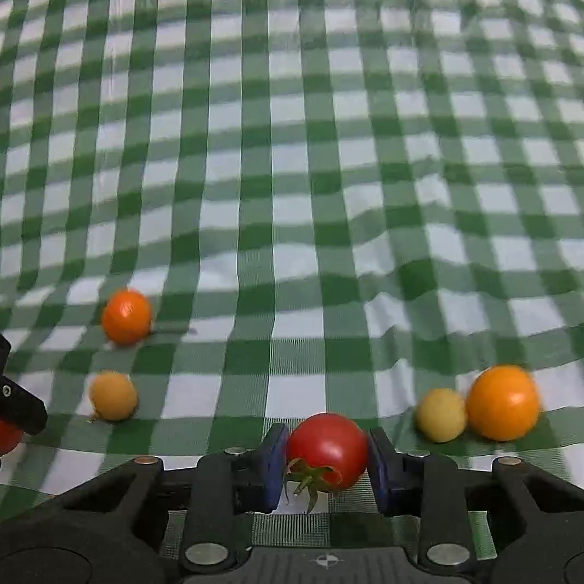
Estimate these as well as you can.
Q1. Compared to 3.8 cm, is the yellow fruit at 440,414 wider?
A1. nope

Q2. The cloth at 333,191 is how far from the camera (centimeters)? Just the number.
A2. 32.9

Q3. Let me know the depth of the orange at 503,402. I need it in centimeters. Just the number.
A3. 18.1

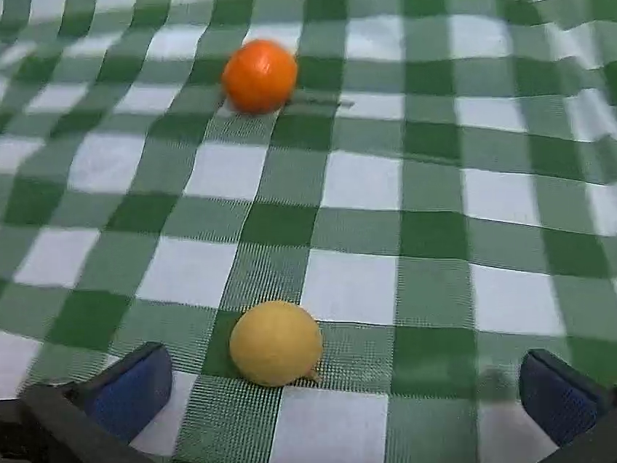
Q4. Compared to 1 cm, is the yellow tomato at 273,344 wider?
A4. yep

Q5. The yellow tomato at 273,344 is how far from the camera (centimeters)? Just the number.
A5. 15.6

